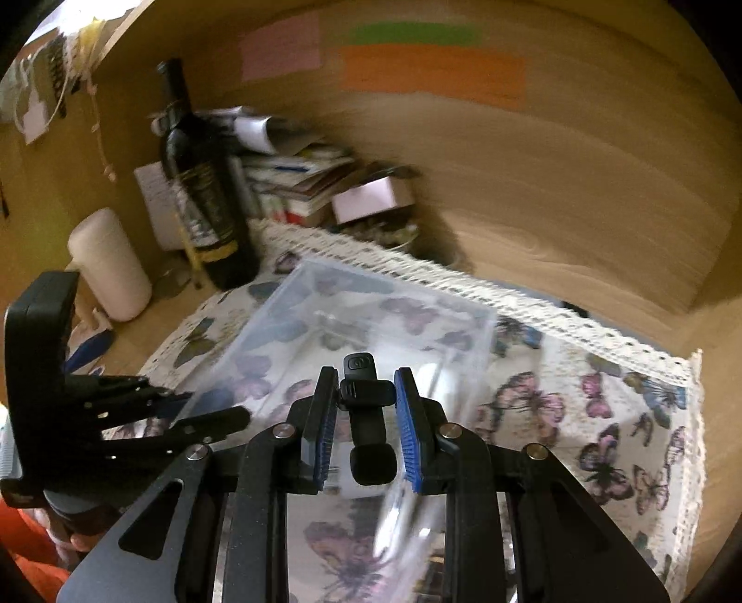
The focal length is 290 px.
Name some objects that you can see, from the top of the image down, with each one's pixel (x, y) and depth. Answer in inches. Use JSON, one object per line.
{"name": "book", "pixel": [270, 135], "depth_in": 11.7}
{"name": "book", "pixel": [321, 149], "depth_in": 12.0}
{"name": "dark glass wine bottle", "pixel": [194, 158], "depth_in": 8.5}
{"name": "book", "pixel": [285, 172], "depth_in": 10.5}
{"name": "small white box", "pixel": [386, 194], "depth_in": 10.8}
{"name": "book", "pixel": [250, 206], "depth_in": 11.7}
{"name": "book", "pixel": [272, 207], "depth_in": 11.8}
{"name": "book", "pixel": [317, 217], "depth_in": 12.1}
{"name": "clear plastic box", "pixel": [349, 542], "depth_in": 5.7}

